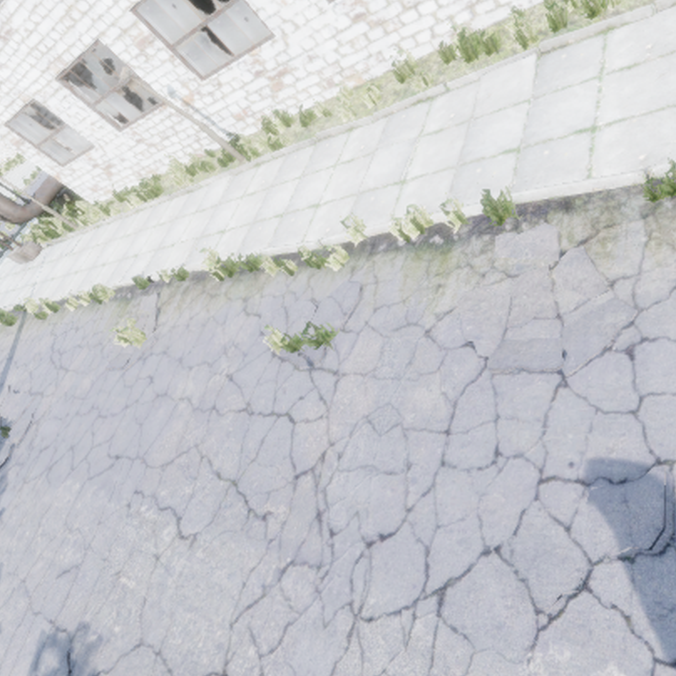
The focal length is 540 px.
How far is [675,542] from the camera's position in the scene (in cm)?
391

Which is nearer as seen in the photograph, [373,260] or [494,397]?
[494,397]

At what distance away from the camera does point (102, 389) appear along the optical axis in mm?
11567

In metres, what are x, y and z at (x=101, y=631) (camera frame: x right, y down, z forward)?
(-3.01, 3.70, 7.67)

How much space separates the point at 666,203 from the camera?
5.13 m

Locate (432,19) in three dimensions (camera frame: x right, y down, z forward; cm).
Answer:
(179, -603, 932)

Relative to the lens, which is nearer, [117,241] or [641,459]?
[641,459]

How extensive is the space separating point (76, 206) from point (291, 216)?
47.2 feet

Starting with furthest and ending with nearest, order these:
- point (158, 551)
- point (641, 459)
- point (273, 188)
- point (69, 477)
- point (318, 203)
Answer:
point (273, 188), point (69, 477), point (318, 203), point (158, 551), point (641, 459)

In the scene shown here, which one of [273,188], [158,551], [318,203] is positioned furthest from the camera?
[273,188]

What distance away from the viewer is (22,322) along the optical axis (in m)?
18.3

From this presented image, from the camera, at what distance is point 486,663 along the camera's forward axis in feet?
14.5

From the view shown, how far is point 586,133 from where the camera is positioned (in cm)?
629

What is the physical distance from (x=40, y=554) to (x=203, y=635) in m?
4.68

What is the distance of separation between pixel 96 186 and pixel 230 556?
1697 cm

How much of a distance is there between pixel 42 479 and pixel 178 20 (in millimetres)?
20667

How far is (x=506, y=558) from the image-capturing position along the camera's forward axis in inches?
183

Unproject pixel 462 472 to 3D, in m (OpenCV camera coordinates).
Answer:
(1.22, 1.26, 5.28)

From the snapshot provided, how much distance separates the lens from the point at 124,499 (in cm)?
891

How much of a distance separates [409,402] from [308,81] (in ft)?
28.9

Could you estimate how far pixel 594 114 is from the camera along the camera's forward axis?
6343 millimetres

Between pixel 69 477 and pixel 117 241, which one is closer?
pixel 69 477

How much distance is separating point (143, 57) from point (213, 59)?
8373mm
